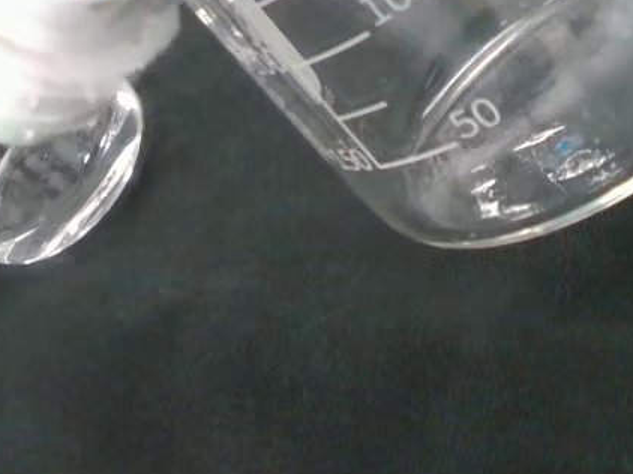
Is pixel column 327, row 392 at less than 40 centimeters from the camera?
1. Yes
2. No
1
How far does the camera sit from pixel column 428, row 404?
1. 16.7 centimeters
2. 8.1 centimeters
1
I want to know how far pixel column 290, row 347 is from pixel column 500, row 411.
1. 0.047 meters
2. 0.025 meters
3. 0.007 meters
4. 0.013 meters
1
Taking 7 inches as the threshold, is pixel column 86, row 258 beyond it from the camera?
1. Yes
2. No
1
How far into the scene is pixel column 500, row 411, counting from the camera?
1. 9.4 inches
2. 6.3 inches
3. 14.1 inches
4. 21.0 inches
2
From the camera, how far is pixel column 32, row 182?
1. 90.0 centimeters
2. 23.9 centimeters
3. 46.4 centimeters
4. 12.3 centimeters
2
